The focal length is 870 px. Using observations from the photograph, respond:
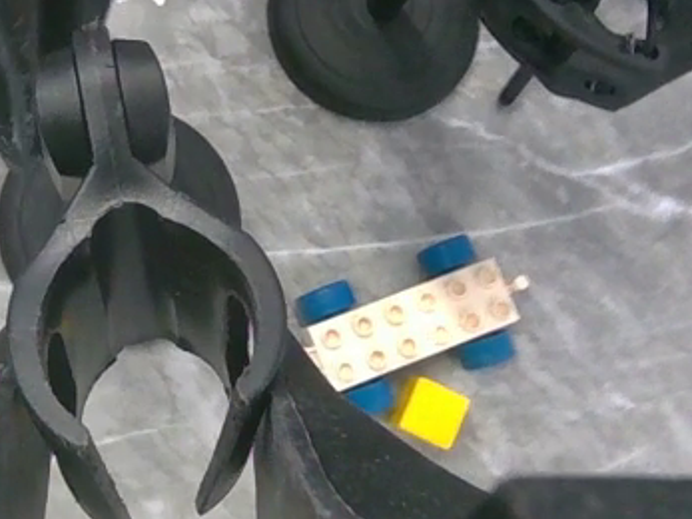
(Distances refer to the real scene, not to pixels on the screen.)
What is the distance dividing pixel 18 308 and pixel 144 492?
31.3 cm

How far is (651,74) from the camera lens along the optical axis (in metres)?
0.260

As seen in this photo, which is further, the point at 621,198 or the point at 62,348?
the point at 621,198

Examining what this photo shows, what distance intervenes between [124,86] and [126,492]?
0.316 meters

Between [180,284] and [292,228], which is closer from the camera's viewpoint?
[180,284]

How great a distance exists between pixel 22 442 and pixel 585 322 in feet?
1.287

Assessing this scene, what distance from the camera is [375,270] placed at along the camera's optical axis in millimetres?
441

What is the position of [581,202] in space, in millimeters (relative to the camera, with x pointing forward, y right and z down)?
(474, 118, -30)

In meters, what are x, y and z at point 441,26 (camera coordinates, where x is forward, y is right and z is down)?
(0.450, 0.046, -0.118)

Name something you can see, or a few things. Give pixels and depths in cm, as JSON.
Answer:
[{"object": "blue-wheeled toy car", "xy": [415, 320], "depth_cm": 41.3}, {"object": "clip", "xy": [130, 232], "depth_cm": 11.8}]

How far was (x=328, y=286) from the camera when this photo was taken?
0.415 metres

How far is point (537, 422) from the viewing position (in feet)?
1.475

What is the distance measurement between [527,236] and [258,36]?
171 mm

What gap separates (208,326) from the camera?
0.432 ft

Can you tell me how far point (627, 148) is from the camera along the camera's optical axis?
48.5 cm

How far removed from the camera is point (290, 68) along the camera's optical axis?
0.441m

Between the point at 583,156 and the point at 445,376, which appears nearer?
the point at 445,376

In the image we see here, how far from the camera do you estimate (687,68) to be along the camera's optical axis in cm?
29.1
